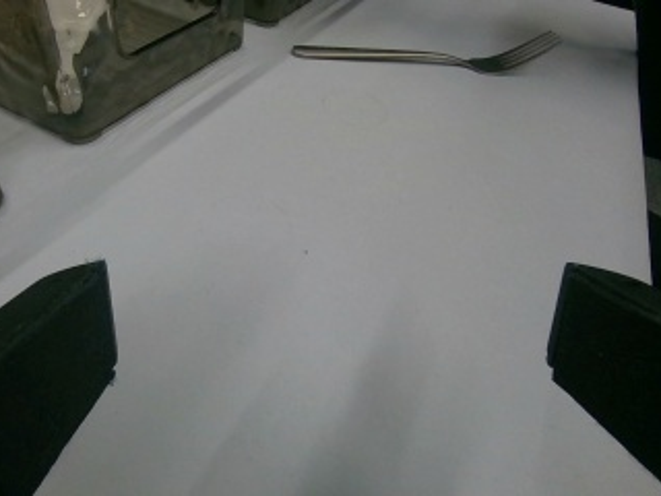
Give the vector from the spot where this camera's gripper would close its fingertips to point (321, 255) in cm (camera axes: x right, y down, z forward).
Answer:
(-0.4, -0.4, 7.8)

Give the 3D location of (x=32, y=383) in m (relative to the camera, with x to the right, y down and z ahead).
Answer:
(-0.042, 0.019, 0.059)

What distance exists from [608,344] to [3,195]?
21.7 cm

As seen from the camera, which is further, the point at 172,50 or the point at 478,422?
the point at 172,50

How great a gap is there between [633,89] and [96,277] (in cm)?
41.0

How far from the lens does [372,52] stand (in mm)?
323

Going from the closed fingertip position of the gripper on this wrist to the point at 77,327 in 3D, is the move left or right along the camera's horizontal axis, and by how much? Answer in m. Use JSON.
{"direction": "left", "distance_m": 0.041}

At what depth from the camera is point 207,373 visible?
0.148 m

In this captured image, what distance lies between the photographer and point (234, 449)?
13.4cm

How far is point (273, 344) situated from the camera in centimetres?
16.0

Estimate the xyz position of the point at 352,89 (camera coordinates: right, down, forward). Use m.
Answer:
(0.013, -0.101, 0.289)

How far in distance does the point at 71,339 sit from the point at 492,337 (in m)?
0.155

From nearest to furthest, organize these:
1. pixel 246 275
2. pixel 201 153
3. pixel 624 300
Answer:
1. pixel 624 300
2. pixel 246 275
3. pixel 201 153

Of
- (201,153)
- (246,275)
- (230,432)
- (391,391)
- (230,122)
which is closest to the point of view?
(230,432)

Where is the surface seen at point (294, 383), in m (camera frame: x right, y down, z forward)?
(-0.013, 0.046, 0.152)

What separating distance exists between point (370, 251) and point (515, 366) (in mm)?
72

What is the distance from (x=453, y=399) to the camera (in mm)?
160

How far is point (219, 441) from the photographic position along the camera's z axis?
13.5cm

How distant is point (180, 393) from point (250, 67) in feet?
0.721

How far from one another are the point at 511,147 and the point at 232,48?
0.188 m

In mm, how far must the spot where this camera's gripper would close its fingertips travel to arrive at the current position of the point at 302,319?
60

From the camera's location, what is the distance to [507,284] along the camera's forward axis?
202 mm

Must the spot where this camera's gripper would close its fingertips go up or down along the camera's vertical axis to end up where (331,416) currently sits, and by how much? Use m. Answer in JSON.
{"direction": "down", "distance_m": 0.048}

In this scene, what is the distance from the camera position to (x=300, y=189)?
21.8 cm

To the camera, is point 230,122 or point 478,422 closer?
point 478,422

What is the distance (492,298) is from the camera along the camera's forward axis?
19.4 cm

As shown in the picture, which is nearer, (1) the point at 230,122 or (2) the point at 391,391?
(2) the point at 391,391
